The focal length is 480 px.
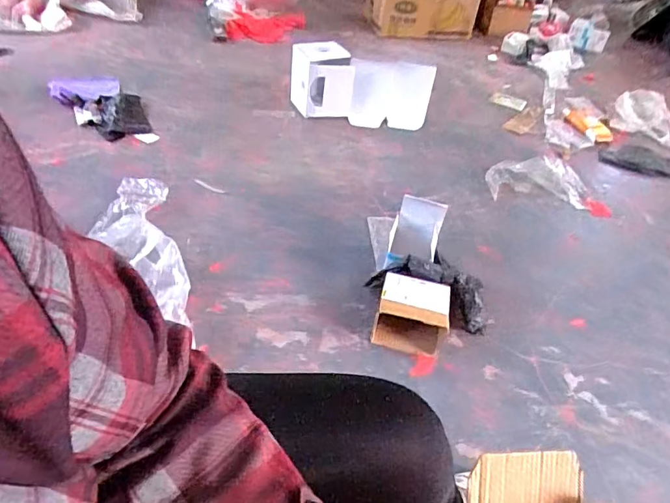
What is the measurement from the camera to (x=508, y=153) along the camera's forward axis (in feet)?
4.81

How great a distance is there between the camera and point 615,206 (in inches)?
54.48

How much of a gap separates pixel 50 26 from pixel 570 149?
235.3 cm

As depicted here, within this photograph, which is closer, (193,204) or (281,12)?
(193,204)

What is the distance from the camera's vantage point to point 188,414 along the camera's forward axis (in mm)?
294

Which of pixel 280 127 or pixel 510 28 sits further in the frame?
pixel 510 28

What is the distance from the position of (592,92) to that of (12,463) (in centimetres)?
233.8

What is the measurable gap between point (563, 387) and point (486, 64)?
4.926ft

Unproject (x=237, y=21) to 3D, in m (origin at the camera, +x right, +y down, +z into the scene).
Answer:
(-0.432, -1.014, 2.119)

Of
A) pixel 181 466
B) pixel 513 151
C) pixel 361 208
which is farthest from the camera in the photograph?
pixel 513 151

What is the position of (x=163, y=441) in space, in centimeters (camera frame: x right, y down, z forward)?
(-10.0, 11.1, 28.1)

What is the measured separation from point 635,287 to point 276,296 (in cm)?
85.8

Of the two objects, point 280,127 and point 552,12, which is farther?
point 552,12

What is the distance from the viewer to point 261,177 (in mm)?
1351

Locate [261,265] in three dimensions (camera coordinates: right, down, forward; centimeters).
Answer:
(-16.9, 3.2, 111.1)

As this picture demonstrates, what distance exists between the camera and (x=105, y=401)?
225 millimetres

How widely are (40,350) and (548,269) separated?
47.65 inches

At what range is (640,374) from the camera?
96.2cm

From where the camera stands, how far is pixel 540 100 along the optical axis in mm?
1743

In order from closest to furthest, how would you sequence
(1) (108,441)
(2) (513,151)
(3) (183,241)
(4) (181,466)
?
1. (1) (108,441)
2. (4) (181,466)
3. (3) (183,241)
4. (2) (513,151)

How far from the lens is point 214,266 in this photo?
109.6cm

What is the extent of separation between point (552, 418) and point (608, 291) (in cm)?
42.7

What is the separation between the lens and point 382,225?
119.6 centimetres
